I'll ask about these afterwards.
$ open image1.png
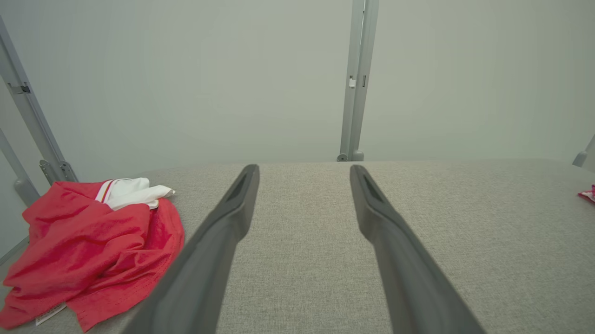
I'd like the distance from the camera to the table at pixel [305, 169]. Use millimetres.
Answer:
Around 457 millimeters
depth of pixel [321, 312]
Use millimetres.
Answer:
Around 213 millimeters
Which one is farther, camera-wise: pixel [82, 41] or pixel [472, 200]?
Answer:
Pixel [82, 41]
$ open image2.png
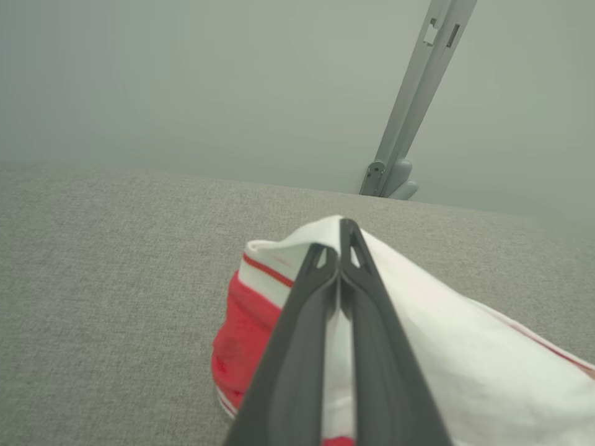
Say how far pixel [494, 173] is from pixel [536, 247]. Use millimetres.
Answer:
Around 397 millimeters
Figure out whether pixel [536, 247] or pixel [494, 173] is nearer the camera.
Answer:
Pixel [536, 247]
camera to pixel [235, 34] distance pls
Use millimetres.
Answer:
Around 451 millimeters
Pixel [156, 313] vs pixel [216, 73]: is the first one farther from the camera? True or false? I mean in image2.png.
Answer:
False
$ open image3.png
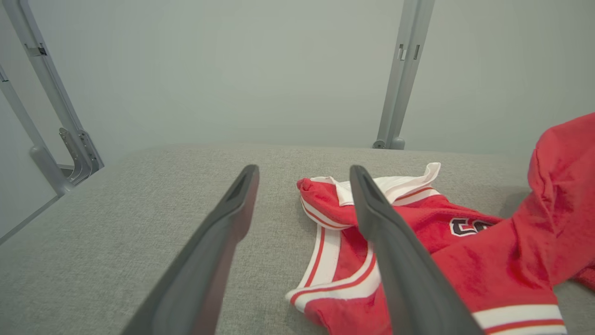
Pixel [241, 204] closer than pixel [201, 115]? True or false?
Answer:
True
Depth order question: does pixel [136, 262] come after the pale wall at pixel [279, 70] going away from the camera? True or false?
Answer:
False
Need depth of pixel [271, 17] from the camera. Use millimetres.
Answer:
Around 538 millimeters
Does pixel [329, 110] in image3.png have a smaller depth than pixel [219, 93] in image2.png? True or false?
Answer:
False
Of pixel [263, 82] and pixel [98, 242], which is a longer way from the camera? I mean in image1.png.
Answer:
Pixel [263, 82]
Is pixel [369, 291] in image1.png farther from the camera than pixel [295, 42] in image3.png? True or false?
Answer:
False
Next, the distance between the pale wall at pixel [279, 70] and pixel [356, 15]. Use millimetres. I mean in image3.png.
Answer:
Around 225 millimeters
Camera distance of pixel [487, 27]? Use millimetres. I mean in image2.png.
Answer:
Around 431 millimeters
